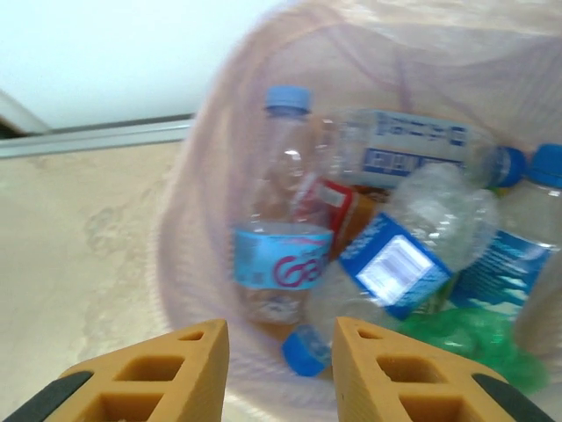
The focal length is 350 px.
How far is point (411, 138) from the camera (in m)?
0.231
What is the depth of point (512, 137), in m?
0.259
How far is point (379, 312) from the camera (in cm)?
19.1
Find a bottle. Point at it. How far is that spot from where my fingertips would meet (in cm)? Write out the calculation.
Where the fingertips would meet: at (281, 333), depth ≈ 9.4 cm
Bottle: at (435, 224), depth ≈ 19.4 cm
Ahead = object depth − fingertip depth = 19.4 − 9.4 = 10.0 cm
Right of the fingertips ≈ 8.8 cm
Down from the fingertips ≈ -2.5 cm
Total distance = √(ahead² + right² + down²) = √(10.0² + 8.8² + (-2.5)²) = 13.6 cm
